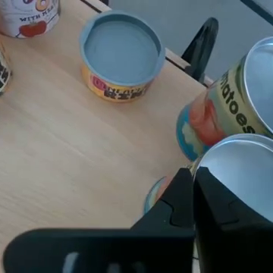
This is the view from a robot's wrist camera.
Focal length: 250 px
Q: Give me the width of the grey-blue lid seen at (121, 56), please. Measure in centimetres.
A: 6.3cm
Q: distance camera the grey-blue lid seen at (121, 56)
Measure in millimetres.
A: 191mm
